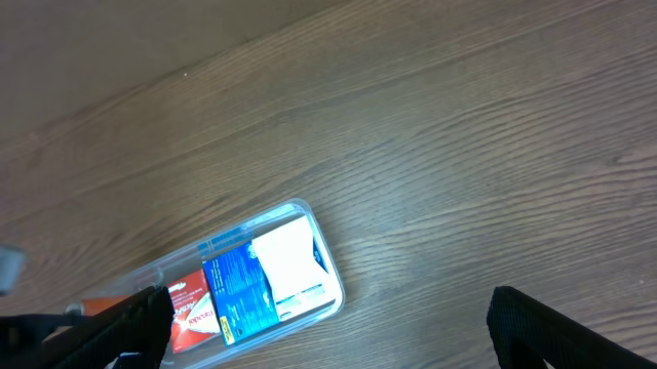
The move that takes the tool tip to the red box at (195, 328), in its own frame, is 172 mm left, 283 mm down and 243 mm forward.
